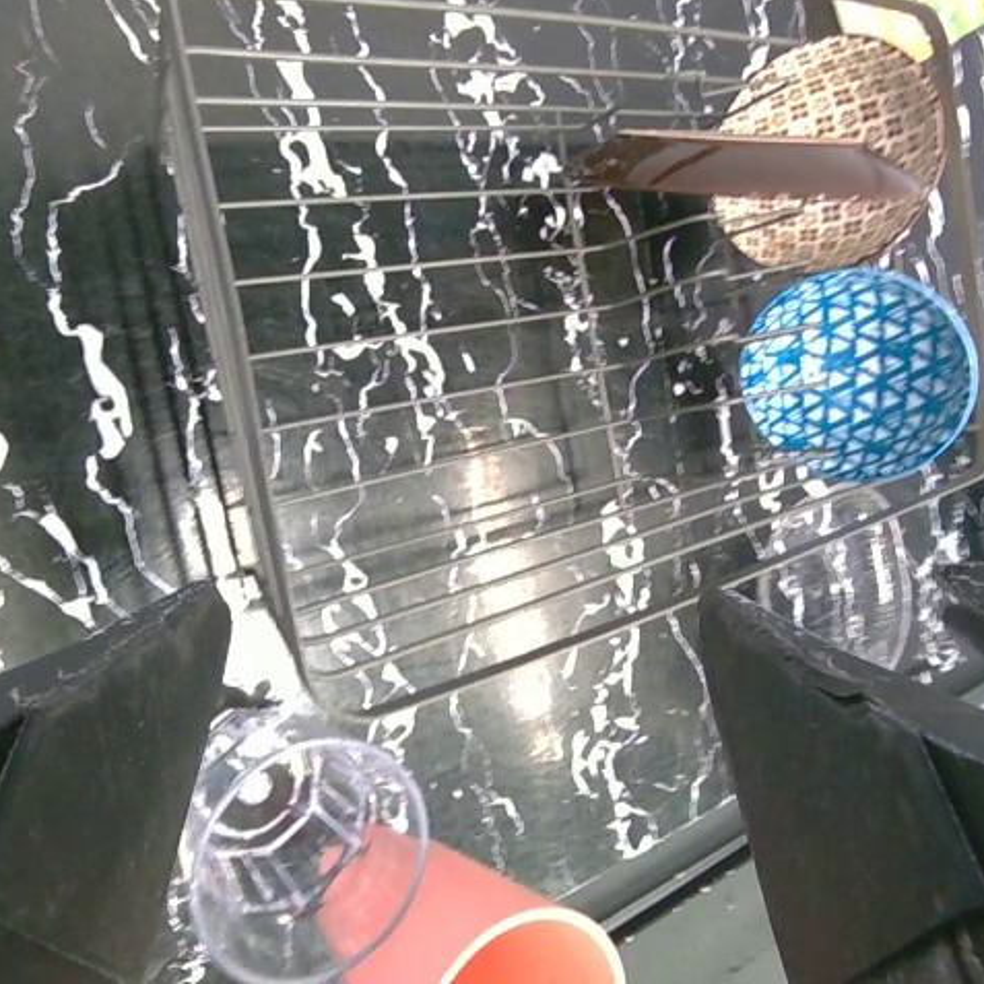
<question>One statement says the blue patterned bowl @ column 871, row 386 is right of the image centre; another says it is left. Which should be rejected, the second or the first?
(A) the first
(B) the second</question>
<answer>B</answer>
<question>Turn this picture through a full turn: is the blue patterned bowl @ column 871, row 386 then on the right or left of it?
(A) right
(B) left</question>
<answer>A</answer>
